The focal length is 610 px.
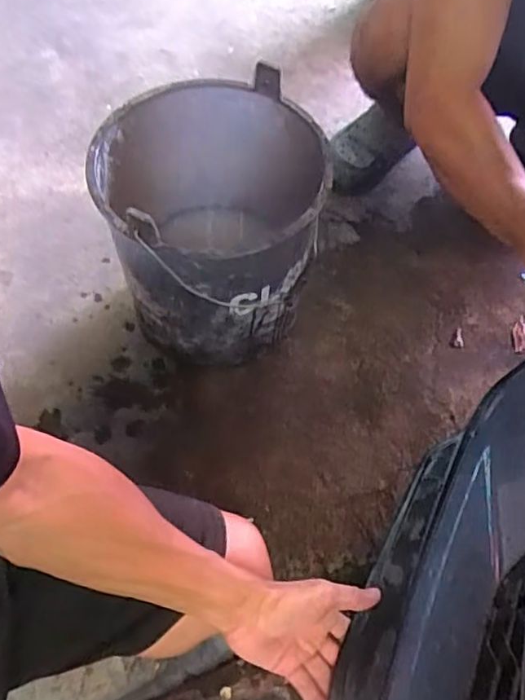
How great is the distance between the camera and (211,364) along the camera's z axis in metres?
0.92

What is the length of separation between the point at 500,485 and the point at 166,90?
0.67 meters

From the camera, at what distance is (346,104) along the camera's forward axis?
47.91 inches

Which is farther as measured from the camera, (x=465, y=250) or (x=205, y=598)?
(x=465, y=250)

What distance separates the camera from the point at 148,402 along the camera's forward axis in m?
0.90

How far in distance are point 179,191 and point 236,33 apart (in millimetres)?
776

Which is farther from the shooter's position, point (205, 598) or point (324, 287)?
point (324, 287)

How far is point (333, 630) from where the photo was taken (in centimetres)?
58.0

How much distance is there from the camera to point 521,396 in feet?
2.12

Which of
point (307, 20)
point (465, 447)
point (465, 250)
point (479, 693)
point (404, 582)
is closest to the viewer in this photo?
point (479, 693)

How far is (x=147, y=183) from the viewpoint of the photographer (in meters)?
0.99

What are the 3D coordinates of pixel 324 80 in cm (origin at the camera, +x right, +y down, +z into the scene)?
(13.4, -58.1, 135.4)

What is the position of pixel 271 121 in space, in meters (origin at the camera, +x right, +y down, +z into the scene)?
(0.013, -0.316, 0.867)

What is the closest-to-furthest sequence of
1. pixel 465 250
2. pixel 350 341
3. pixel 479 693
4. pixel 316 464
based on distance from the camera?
pixel 479 693 < pixel 316 464 < pixel 350 341 < pixel 465 250

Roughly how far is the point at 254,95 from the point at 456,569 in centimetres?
64.3

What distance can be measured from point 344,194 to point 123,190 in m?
0.38

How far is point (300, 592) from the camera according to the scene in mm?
526

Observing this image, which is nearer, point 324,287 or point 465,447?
point 465,447

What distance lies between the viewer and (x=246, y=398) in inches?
36.20

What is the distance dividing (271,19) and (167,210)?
833mm

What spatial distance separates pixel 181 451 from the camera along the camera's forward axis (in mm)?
864

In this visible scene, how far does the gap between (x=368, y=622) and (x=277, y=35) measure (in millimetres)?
1362

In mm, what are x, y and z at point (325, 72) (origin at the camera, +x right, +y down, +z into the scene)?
(134, -593, 1341)
